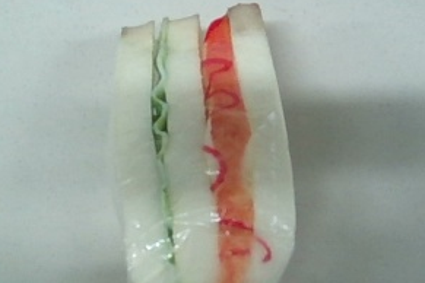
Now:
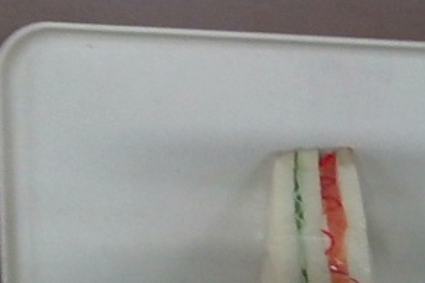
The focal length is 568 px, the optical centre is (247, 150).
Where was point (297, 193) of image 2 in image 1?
[157, 89]
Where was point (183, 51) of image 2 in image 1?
out of view
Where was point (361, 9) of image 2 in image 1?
out of view
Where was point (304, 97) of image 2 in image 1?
out of view
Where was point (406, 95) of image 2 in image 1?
out of view
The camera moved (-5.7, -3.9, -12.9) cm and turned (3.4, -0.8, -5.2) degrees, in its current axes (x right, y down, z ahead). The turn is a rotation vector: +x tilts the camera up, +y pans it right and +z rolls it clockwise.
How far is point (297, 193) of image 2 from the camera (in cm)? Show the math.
Match in image 1: (157, 89)
Lens distortion: small
Without the rotation = (157, 89) rotated by (-3.4, 0.8, 5.2) degrees = (170, 115)
Parallax in x = 170 - 297 = -127 px
Pixels from centre = 170 - 247 = -77 px
Depth = (focal length * move right - pixels from centre * move ahead) / parallax = (568 * (-5.7) - (-77) * (-12.9)) / (-127) = (-3237.6 - 993.3) / (-127) = -4230.9 / (-127) = 33.3 cm
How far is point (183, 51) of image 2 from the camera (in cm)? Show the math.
Match in image 1: out of view, so can't triangulate
Depth by eye ~ 33.5 cm
